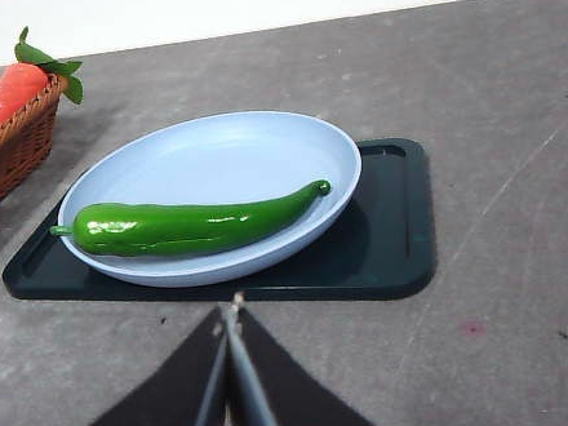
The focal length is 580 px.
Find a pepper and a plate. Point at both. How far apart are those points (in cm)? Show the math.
Pepper: at (124, 230), depth ≈ 33.3 cm
Plate: at (253, 154), depth ≈ 43.5 cm
Offset across the image ≈ 9.5 cm
Depth offset = 43.5 − 33.3 = 10.2 cm
Total distance = √(offset across the image² + depth offset²) = √(9.5² + 10.2²) = 13.9 cm
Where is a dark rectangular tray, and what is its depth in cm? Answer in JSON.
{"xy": [375, 256], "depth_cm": 32.6}
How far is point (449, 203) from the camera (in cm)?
35.8
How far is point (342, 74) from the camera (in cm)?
56.3
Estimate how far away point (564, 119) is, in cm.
40.9
